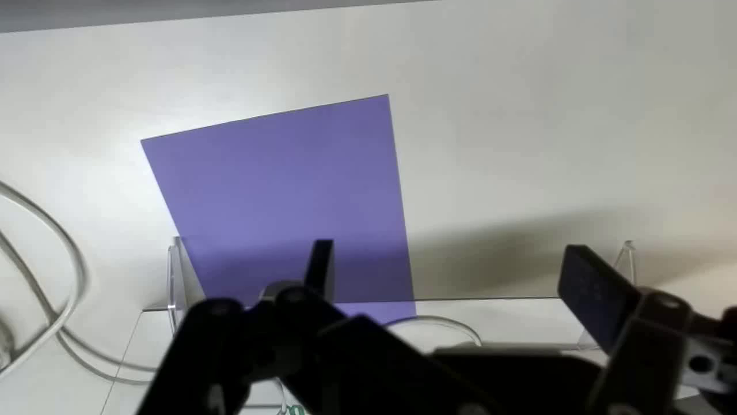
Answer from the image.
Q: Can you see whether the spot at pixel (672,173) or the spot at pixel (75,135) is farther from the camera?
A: the spot at pixel (672,173)
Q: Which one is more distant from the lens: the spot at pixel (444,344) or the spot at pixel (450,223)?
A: the spot at pixel (444,344)
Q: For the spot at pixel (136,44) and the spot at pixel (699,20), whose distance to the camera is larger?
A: the spot at pixel (699,20)
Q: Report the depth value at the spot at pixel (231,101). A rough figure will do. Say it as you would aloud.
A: forty-two centimetres
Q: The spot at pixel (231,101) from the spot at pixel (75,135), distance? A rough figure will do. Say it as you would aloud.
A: fifteen centimetres
